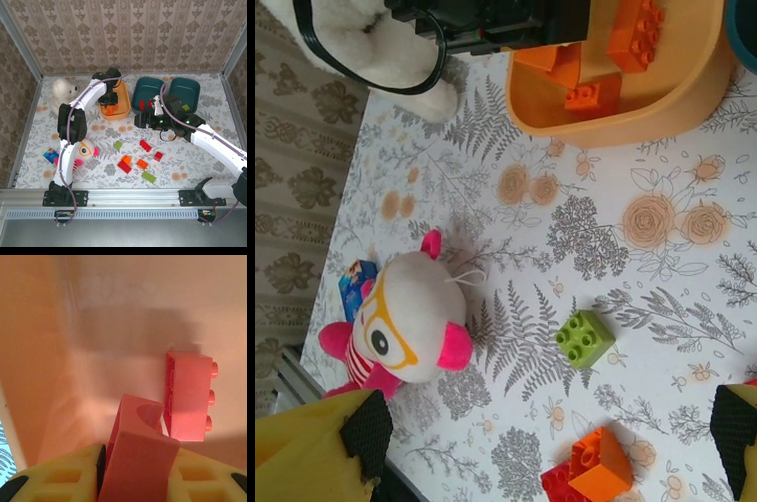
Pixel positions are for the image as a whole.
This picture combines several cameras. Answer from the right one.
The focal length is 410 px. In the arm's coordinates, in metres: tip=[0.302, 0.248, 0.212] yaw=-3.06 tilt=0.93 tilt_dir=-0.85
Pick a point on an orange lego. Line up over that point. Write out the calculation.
Orange lego: at (596, 476)
Spot straight below the gripper: (754, 372)
Gap right in the image ~ -0.098 m
Gap up in the image ~ -0.064 m
Image right, in the arm's axes = (cos(yaw), sin(yaw)) = (cos(-3.06), sin(-3.06)) = (-0.997, -0.082)
Image up, in the arm's axes = (-sin(yaw), cos(yaw)) = (0.082, -0.997)
Move = gap right * image right + gap up * image up = -0.098 * (-0.997, -0.082) + (-0.064) * (0.082, -0.997) = (0.092, 0.072) m
New position = tip + move = (0.302, 0.248) + (0.092, 0.072) = (0.394, 0.320) m
Length of the move = sqrt(0.092**2 + 0.072**2) = 0.117 m
Lined up before the move (within 0.02 m)? 0.117 >= 0.02, so no
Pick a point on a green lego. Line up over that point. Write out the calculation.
Green lego: at (583, 338)
Spot straight below the gripper: (754, 372)
Gap right in the image ~ -0.105 m
Gap up in the image ~ 0.025 m
Image right, in the arm's axes = (cos(yaw), sin(yaw)) = (cos(-3.06), sin(-3.06)) = (-0.997, -0.082)
Image up, in the arm's axes = (-sin(yaw), cos(yaw)) = (0.082, -0.997)
Move = gap right * image right + gap up * image up = -0.105 * (-0.997, -0.082) + 0.025 * (0.082, -0.997) = (0.107, -0.016) m
New position = tip + move = (0.302, 0.248) + (0.107, -0.016) = (0.409, 0.232) m
Length of the move = sqrt(0.107**2 + (-0.016)**2) = 0.108 m
Lined up before the move (within 0.02 m)? 0.108 >= 0.02, so no
